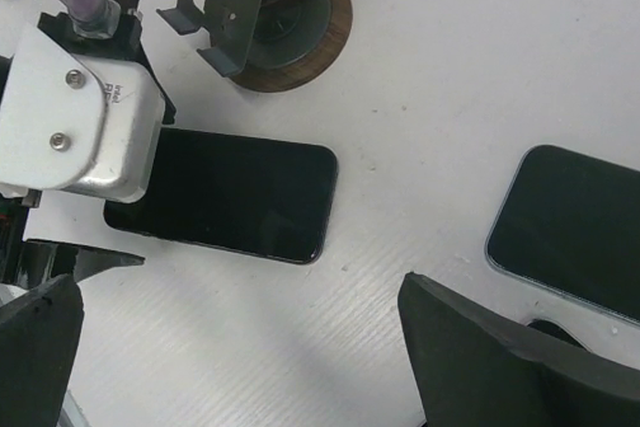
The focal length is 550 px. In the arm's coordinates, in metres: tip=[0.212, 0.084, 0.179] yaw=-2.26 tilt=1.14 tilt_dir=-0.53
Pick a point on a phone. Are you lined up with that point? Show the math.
Phone: pixel (239, 197)
Where the gripper would land if lowered vertically: (346, 320)
Gap right in the image ~ -0.062 m
Gap up in the image ~ 0.075 m
Image right, in the arm's axes = (cos(yaw), sin(yaw)) = (cos(-2.26), sin(-2.26)) = (-0.636, -0.772)
Image up, in the arm's axes = (-sin(yaw), cos(yaw)) = (0.772, -0.636)
Move = gap right * image right + gap up * image up = -0.062 * (-0.636, -0.772) + 0.075 * (0.772, -0.636) = (0.097, 0.000) m
Target = tip + move = (0.212, 0.084) + (0.097, 0.000) = (0.309, 0.084) m
Length of the move = sqrt(0.097**2 + 0.000**2) = 0.097 m
Lined up (within 0.02 m)? 0.097 >= 0.02, so no
